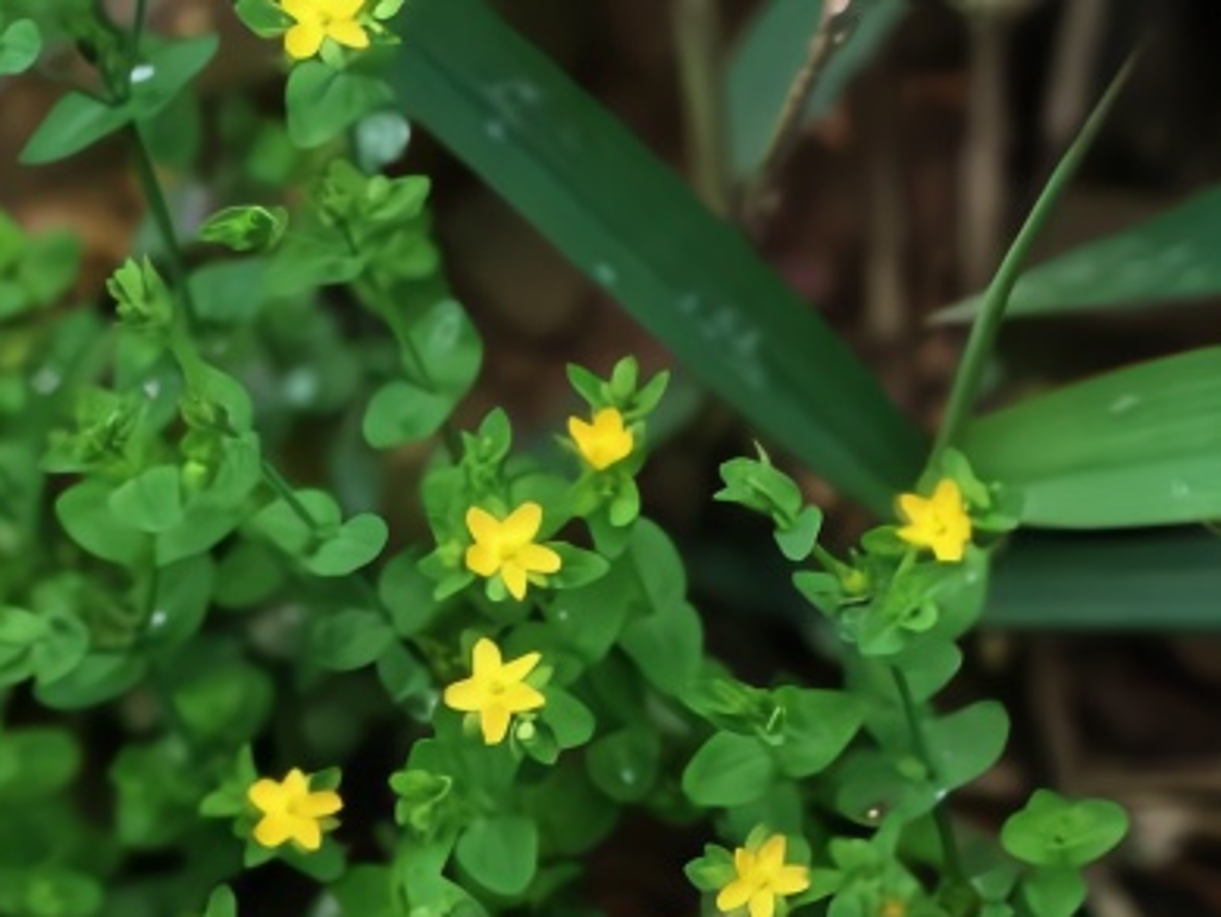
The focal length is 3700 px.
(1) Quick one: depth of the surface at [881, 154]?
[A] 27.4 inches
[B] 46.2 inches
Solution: A
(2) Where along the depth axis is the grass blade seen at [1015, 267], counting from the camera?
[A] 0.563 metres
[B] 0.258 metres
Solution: A
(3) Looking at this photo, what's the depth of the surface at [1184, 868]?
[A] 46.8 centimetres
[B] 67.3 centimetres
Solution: B
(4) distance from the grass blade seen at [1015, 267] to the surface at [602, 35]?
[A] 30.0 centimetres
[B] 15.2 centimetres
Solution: B
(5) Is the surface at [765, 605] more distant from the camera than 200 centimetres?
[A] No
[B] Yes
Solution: A
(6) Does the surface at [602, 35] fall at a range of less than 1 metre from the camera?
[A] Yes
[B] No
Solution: A
